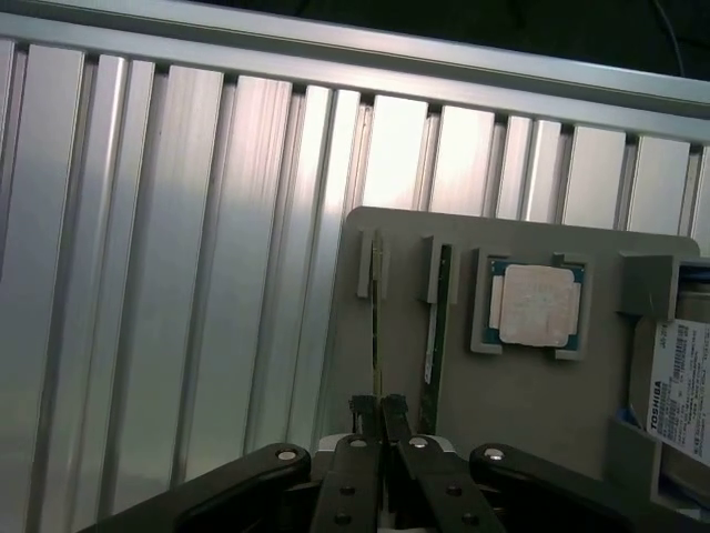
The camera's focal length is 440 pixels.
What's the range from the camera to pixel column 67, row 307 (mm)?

Around 249 mm.

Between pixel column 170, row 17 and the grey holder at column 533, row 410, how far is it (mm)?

Around 306 mm.

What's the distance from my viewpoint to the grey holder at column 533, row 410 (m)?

Around 0.249 m.

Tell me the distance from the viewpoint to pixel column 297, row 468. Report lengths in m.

Around 0.096 m.

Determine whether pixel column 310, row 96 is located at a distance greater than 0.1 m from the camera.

Yes.

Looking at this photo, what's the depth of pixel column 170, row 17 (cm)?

Around 24.8 cm.

